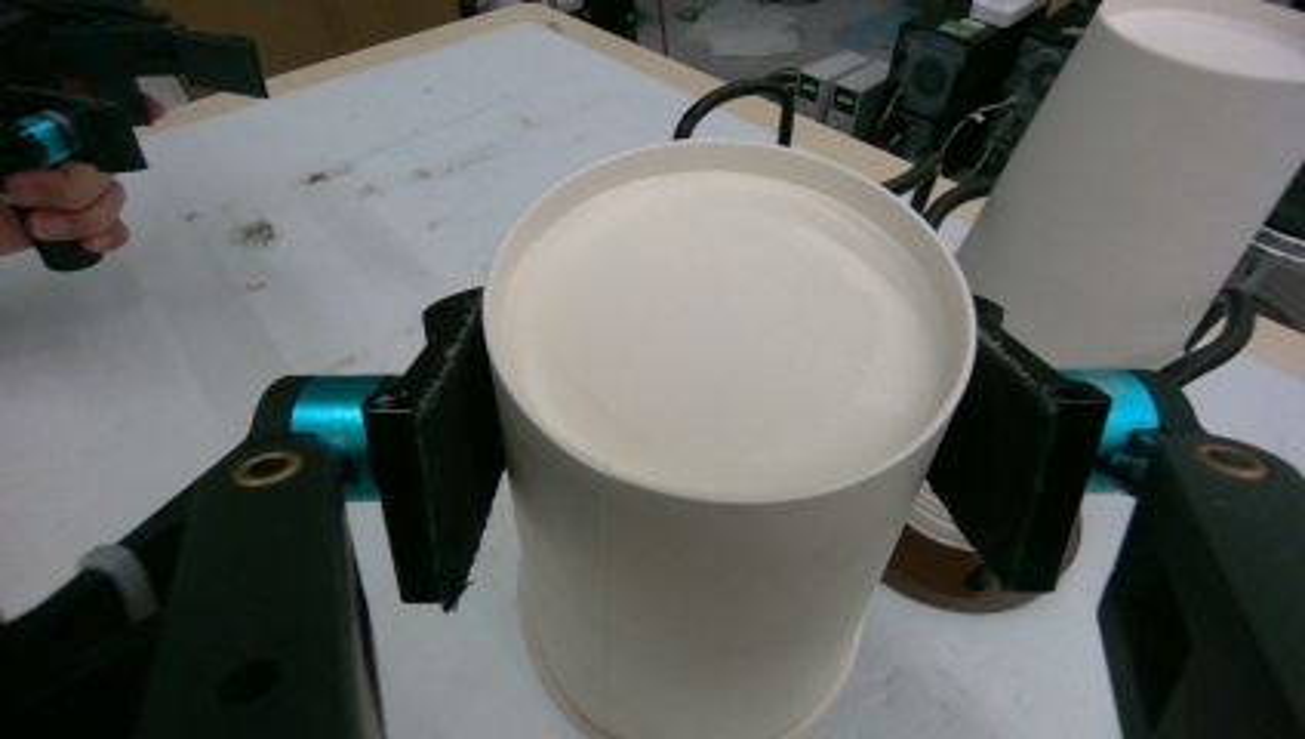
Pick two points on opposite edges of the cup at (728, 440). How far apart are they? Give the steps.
True span ≈ 5.1 cm
Edge pixels: (506, 440), (940, 440)
Apparent span = 940 - 506 = 434 px
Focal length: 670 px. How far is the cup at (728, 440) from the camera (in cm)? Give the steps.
Distance from the camera = focal length · true span / apparent span = 670 · 5.1 / 434 = 7.9 cm
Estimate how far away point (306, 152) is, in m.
0.479
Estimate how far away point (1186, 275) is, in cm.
16.7
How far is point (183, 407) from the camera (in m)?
0.319
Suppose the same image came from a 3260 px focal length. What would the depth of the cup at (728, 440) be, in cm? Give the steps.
Distance from the camera = focal length · true span / apparent span = 3260 · 5.1 / 434 = 38.3 cm
